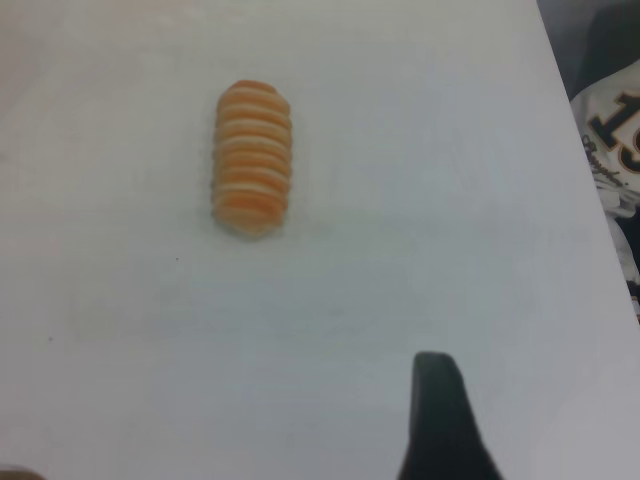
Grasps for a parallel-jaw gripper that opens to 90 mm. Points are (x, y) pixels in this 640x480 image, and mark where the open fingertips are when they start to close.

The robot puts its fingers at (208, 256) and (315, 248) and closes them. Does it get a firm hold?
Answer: No

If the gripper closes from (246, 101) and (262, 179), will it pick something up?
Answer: No

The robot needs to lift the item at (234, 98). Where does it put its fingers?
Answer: [[201, 159], [302, 164]]

